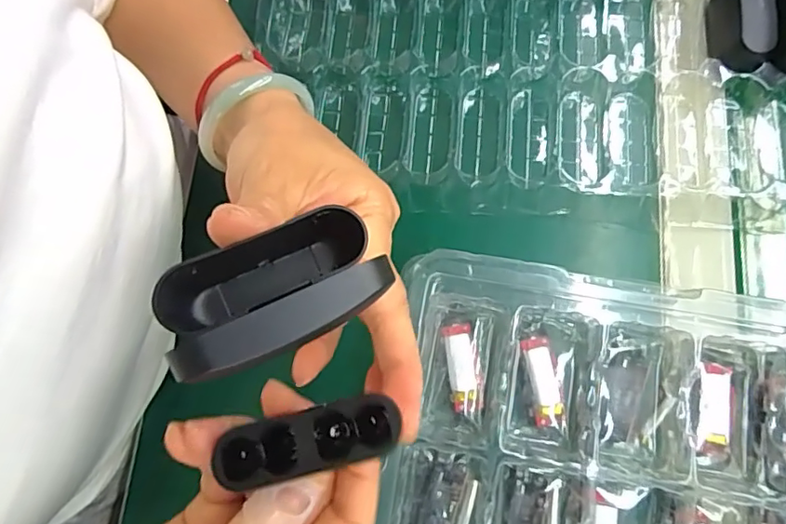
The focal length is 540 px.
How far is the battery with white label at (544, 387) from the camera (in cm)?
28.1
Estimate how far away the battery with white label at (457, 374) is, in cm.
28.6
